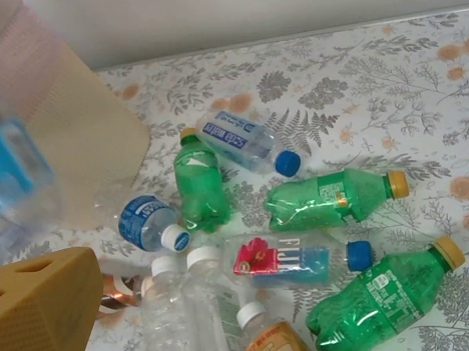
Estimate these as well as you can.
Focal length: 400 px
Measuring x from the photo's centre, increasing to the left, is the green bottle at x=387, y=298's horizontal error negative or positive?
negative
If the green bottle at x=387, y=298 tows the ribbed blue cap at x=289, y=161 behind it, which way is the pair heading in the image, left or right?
right
